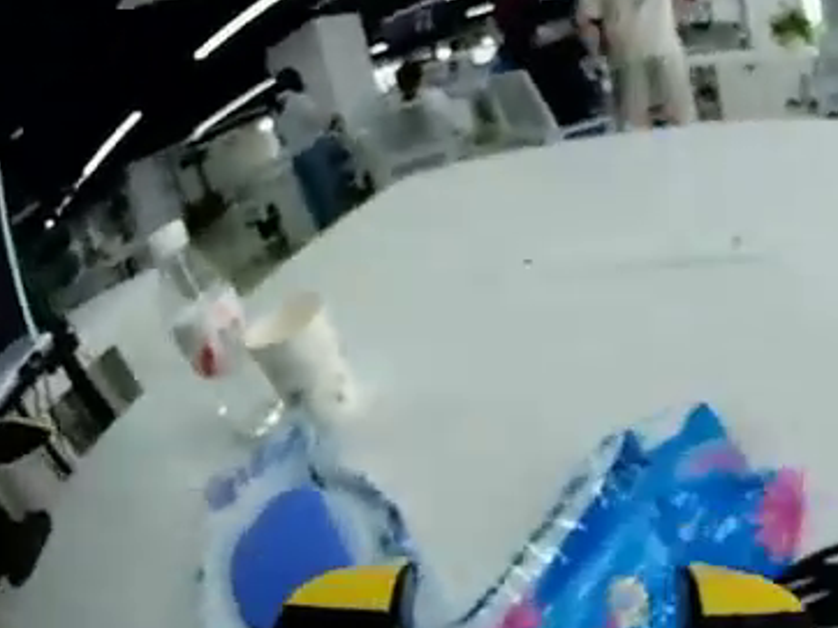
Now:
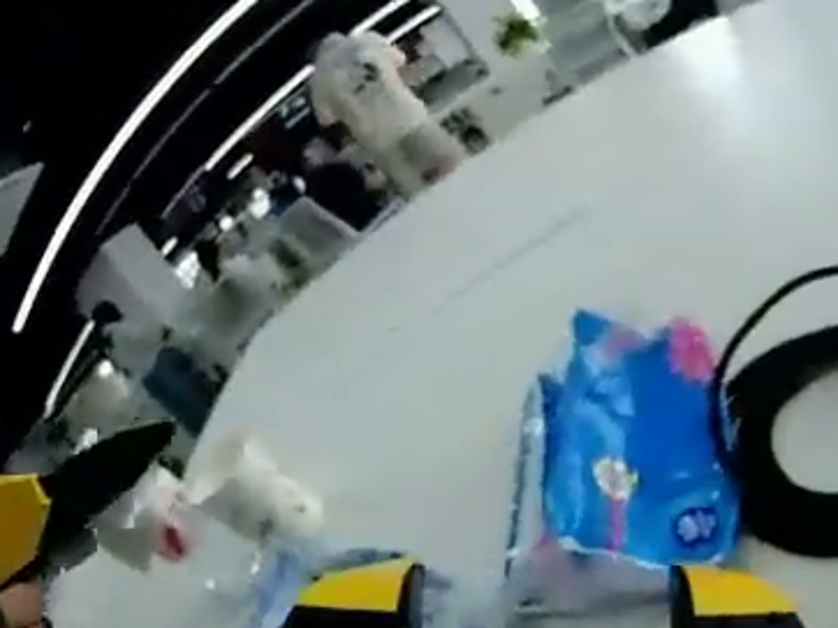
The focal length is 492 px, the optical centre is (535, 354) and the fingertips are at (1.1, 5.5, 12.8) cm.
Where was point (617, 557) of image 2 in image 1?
out of view
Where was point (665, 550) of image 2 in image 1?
out of view
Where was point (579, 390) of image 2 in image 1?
[654, 490]
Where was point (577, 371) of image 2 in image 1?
[664, 467]
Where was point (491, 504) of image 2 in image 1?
[511, 522]
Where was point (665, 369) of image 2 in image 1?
[749, 511]
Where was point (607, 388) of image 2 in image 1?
[681, 501]
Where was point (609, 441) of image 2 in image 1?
[648, 558]
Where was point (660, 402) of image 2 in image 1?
[722, 545]
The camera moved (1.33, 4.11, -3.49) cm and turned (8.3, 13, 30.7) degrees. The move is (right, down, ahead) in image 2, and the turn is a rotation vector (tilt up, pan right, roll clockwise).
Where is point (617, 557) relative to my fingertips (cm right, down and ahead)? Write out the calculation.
Match in image 1: out of view, so can't triangulate
Depth: about 14.1 cm
Right of the camera: about 2.5 cm
Down from the camera: about 6.2 cm
From the fingertips = (right, down, depth) - fingertips = (2.5, 6.2, 14.1) - (1.1, 5.5, 12.8) = (1.4, 0.7, 1.3) cm
Between the fingers? maybe
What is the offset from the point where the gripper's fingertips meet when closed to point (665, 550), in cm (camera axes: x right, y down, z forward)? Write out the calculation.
Match in image 1: out of view, so can't triangulate
Depth: about 15.7 cm
Right of the camera: about 4.5 cm
Down from the camera: about 6.8 cm
From the fingertips = (right, down, depth) - fingertips = (4.5, 6.8, 15.7) - (1.1, 5.5, 12.8) = (3.4, 1.3, 2.9) cm
Between the fingers? no
